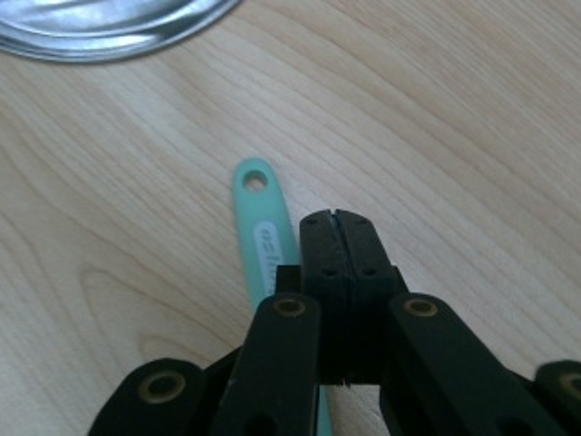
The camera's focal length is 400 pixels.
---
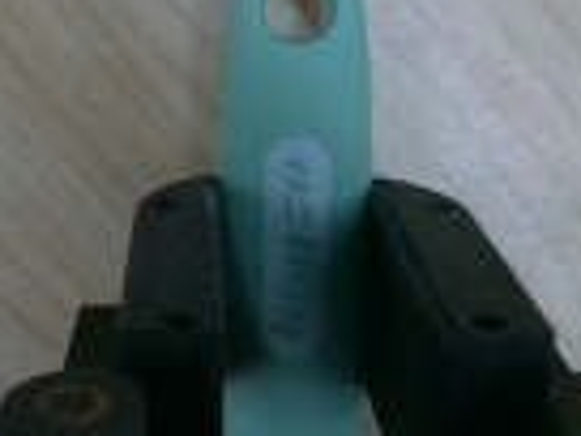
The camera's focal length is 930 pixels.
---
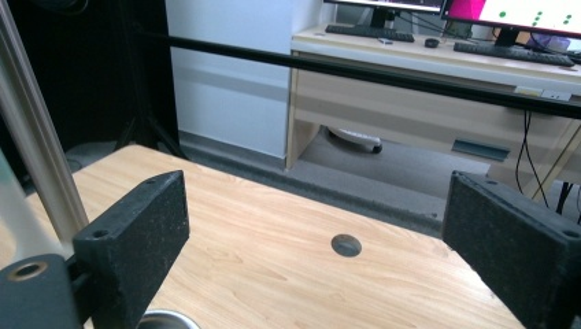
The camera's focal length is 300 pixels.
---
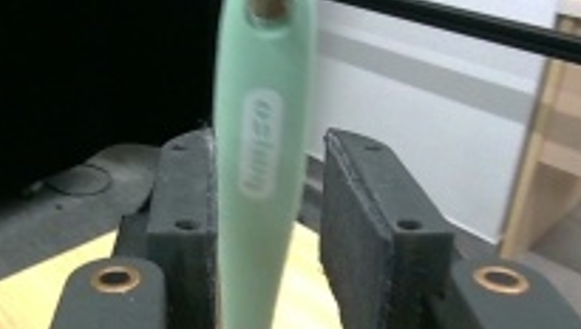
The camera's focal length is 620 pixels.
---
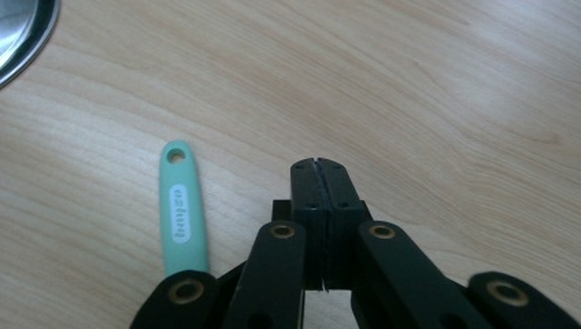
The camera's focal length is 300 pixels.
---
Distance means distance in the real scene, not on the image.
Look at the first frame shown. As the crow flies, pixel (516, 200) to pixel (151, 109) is 5.2 inches.
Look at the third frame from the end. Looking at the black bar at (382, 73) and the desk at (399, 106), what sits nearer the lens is the black bar.
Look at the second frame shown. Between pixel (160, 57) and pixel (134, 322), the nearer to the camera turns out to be pixel (134, 322).
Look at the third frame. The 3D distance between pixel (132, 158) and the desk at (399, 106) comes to 45.8 inches.
